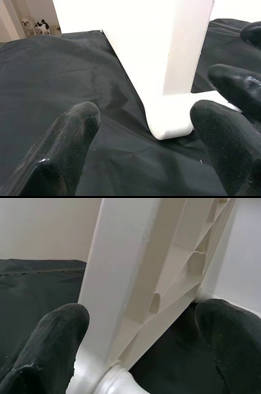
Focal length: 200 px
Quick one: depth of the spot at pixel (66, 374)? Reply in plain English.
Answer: 7.4 centimetres or so.
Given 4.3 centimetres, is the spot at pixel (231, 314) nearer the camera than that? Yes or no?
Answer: no
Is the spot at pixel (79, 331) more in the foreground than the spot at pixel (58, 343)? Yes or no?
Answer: no
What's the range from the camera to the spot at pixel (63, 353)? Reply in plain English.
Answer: The spot at pixel (63, 353) sits about 7.0 centimetres away.
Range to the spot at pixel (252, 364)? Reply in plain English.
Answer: About 6.5 centimetres.
